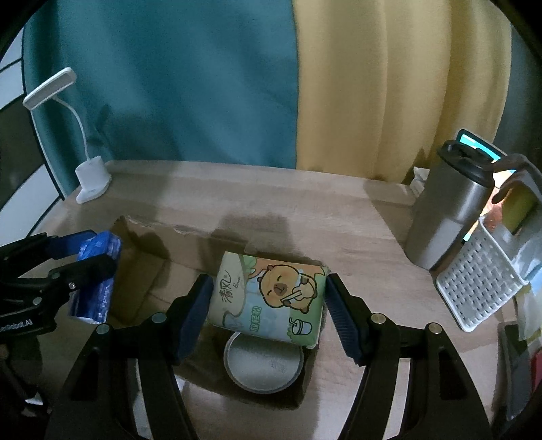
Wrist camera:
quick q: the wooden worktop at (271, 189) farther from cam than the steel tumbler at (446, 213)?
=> yes
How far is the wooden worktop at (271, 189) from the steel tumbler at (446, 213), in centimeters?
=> 28.9 centimeters
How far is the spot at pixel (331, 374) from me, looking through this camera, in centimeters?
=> 15.5 centimeters
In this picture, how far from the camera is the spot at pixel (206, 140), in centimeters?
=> 41.9 centimeters
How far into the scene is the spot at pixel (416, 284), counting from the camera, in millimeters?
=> 216 millimeters
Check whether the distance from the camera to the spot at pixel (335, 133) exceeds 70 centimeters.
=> no
